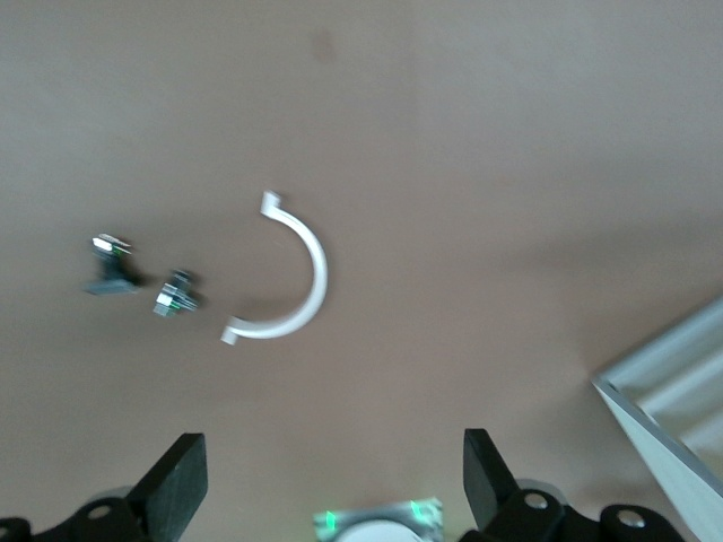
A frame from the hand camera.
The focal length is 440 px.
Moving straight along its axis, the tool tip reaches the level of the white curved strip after 37.8 cm.
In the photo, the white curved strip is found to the left of the gripper.
